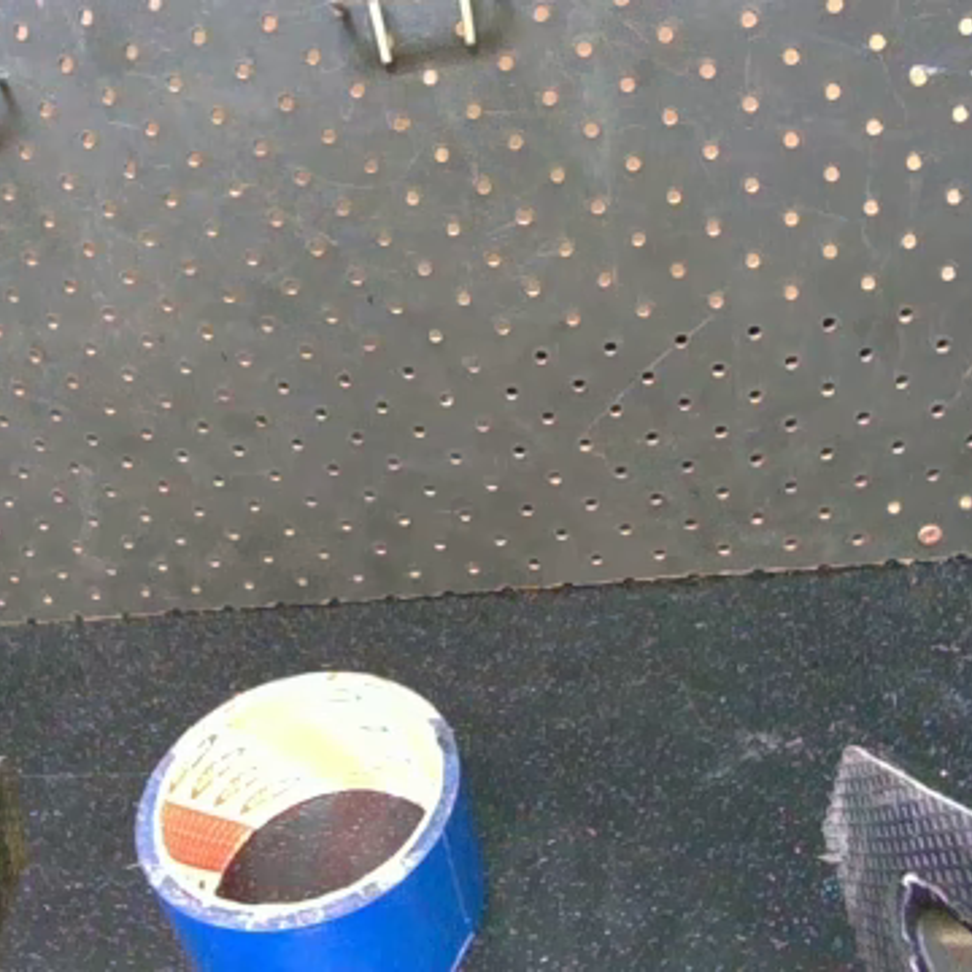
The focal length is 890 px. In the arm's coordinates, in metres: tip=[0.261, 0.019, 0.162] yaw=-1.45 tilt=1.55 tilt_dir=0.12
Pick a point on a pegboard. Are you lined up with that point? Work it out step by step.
Pegboard: pixel (673, 287)
Where the gripper would land if it went straight down: below the picture
Offset right in the picture ≈ 0.080 m
Offset up in the picture ≈ 0.239 m
Picture right, in the arm's axes = (cos(yaw), sin(yaw)) = (cos(-1.45), sin(-1.45)) = (0.121, -0.993)
Picture up, in the arm's axes = (-sin(yaw), cos(yaw)) = (0.993, 0.121)
Move = offset right × picture right + offset up × picture up = 0.080 × (0.121, -0.993) + 0.239 × (0.993, 0.121) = (0.247, -0.051) m
Target = tip + move = (0.261, 0.019) + (0.247, -0.051) = (0.508, -0.032) m
Length of the move = √(0.247² + (-0.051)²) = 0.252 m
Lined up (within 0.02 m)? 0.252 ≥ 0.02, so no
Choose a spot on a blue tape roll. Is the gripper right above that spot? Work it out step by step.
Blue tape roll: pixel (395, 922)
Where the gripper would land if it went straight down: below the picture
Offset right in the picture ≈ -0.029 m
Offset up in the picture ≈ 0.063 m
Picture right, in the arm's axes = (cos(yaw), sin(yaw)) = (cos(-1.45), sin(-1.45)) = (0.121, -0.993)
Picture up, in the arm's axes = (-sin(yaw), cos(yaw)) = (0.993, 0.121)
Move = offset right × picture right + offset up × picture up = -0.029 × (0.121, -0.993) + 0.063 × (0.993, 0.121) = (0.059, 0.036) m
Target = tip + move = (0.261, 0.019) + (0.059, 0.036) = (0.320, 0.055) m
Length of the move = √(0.059² + 0.036²) = 0.069 m
Lined up (within 0.02 m)? 0.069 ≥ 0.02, so no
